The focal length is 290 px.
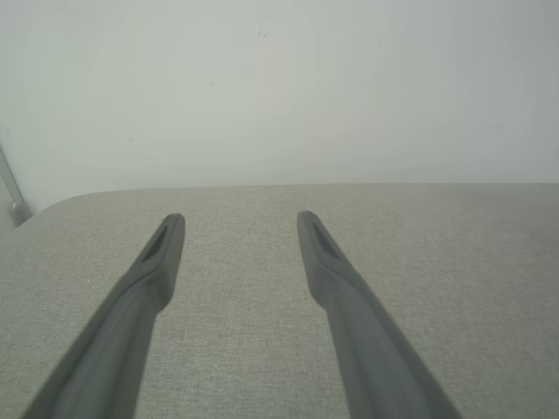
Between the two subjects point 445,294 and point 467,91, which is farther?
point 467,91

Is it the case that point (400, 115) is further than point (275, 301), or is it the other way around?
point (400, 115)

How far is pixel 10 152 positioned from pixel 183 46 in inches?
21.45

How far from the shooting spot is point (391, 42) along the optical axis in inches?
22.92

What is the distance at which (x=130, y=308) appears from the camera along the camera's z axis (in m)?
0.07

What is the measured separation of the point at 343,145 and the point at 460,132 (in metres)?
0.27

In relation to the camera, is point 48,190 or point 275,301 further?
point 48,190

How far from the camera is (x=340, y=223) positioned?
0.39 metres

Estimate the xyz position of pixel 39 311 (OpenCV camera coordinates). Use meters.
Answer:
(-0.230, 0.099, 0.250)

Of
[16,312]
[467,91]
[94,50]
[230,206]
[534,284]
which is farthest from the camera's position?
[467,91]

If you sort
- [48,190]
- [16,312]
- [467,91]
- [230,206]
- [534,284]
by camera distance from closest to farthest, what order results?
[16,312]
[534,284]
[230,206]
[467,91]
[48,190]

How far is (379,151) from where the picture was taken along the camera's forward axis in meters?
0.69

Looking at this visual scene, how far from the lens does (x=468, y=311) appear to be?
269 millimetres

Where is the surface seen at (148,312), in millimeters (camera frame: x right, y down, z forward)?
(-34, 27, 72)

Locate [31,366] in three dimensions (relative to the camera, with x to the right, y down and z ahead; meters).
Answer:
(-0.197, 0.126, 0.205)

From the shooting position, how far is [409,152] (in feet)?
2.29

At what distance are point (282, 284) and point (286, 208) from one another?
0.16 m

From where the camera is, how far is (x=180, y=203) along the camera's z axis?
0.44 metres

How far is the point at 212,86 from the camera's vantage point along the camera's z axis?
1.986ft

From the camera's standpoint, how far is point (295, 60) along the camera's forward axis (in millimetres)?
589

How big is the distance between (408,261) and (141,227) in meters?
0.34

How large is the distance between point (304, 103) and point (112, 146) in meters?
0.48

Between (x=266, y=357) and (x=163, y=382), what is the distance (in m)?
0.08
